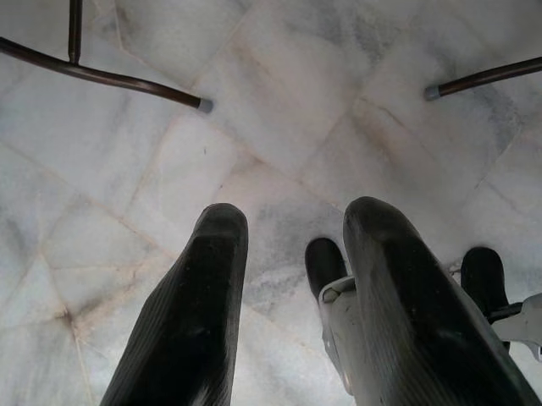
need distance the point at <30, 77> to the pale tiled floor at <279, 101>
0.514 m

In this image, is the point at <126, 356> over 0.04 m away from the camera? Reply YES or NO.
YES

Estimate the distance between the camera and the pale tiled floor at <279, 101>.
0.665 m

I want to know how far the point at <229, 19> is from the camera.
0.683 m

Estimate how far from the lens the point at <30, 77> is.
0.708 m

